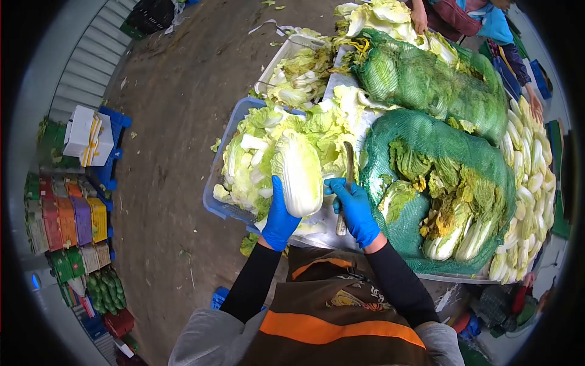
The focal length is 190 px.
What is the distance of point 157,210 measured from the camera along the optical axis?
141.6cm

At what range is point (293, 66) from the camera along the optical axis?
114.3 centimetres

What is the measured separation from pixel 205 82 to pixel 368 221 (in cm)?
176.9

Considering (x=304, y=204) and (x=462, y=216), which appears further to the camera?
(x=462, y=216)

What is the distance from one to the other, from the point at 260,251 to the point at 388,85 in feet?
1.852

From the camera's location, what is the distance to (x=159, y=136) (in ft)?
4.768

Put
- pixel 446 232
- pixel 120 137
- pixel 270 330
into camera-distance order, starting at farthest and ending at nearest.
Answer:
pixel 120 137, pixel 446 232, pixel 270 330

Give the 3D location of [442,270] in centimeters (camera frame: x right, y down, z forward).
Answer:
(46.4, 28.6, 37.8)

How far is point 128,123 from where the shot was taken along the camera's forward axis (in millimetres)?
1528

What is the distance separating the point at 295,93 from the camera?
1002 millimetres

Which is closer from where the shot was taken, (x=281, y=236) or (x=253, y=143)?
(x=281, y=236)

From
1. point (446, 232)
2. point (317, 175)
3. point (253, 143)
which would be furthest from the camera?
point (253, 143)

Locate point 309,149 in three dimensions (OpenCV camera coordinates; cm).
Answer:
(3.8, -5.8, 39.2)

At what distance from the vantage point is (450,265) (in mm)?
366

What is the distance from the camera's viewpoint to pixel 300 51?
1197 mm

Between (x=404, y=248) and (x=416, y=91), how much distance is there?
0.509 m

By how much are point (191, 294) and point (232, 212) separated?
131.0 cm

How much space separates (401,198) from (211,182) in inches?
32.54

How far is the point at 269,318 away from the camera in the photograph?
19.3cm

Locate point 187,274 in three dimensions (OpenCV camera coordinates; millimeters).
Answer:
(-999, 936, 1410)

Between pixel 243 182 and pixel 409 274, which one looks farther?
pixel 243 182

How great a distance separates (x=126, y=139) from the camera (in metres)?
1.501

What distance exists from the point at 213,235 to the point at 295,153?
1.318 m
